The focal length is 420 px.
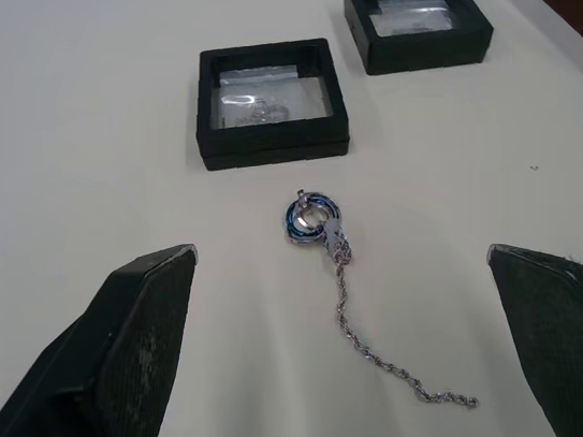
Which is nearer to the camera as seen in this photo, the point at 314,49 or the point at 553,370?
the point at 553,370

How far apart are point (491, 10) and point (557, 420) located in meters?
0.26

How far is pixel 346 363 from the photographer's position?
0.14 m

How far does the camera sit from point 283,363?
0.14 meters

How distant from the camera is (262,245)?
0.17 m

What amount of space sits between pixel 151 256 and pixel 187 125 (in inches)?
5.62

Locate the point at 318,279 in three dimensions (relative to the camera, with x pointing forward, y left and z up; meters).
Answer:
(0.162, -0.010, -0.023)

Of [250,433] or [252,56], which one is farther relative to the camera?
[252,56]

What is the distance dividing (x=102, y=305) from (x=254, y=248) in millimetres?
105

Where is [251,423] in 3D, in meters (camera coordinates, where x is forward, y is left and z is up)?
(0.133, 0.013, -0.064)

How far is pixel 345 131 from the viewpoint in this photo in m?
0.19

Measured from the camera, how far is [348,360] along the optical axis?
143mm

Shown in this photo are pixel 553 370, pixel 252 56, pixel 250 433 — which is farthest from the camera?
pixel 252 56

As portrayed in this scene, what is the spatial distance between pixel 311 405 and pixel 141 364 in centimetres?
8.2

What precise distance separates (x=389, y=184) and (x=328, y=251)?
45 mm

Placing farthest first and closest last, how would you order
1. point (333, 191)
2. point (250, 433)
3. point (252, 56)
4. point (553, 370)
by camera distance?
point (252, 56) → point (333, 191) → point (250, 433) → point (553, 370)

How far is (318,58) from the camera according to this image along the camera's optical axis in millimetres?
220

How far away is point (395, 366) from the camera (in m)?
0.14

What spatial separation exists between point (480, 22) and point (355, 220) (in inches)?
5.32

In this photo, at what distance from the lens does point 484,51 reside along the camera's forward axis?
0.739 ft

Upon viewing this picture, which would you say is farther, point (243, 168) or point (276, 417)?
point (243, 168)

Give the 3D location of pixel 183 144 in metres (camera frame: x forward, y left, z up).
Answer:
(0.213, 0.054, 0.037)

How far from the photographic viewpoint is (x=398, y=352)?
5.64 inches
